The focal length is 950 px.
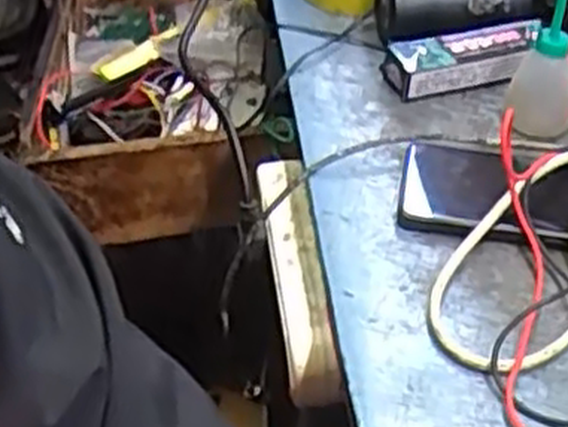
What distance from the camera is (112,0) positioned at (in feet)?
3.445

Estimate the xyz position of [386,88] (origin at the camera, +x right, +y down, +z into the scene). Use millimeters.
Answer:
(74, -89, 676)

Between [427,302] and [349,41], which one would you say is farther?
[349,41]

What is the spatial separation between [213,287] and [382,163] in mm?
278

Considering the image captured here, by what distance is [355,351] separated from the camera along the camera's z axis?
1.584ft

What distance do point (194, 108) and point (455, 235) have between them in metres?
0.349

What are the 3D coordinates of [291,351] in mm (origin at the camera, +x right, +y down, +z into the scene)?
(5, 75, 529)

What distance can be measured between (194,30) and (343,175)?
14.40 inches

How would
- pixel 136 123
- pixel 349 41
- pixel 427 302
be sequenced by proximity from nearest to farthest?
pixel 427 302 → pixel 349 41 → pixel 136 123

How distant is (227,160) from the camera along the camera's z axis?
0.787 m

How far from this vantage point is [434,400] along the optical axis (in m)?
0.457

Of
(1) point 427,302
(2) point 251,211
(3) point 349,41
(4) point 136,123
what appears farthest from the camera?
(4) point 136,123

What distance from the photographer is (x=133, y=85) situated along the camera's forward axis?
86.6 centimetres

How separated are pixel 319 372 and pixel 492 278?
10.9 centimetres

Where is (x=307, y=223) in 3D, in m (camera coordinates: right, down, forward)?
(0.016, 0.006, 0.610)

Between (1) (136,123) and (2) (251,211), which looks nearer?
(2) (251,211)

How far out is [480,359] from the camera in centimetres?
47.5

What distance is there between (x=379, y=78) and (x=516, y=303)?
243mm

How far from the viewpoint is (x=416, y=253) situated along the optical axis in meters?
0.542

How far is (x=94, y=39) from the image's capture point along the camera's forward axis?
98.1 centimetres

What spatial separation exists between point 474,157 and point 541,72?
82mm

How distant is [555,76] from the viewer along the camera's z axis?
0.615 meters
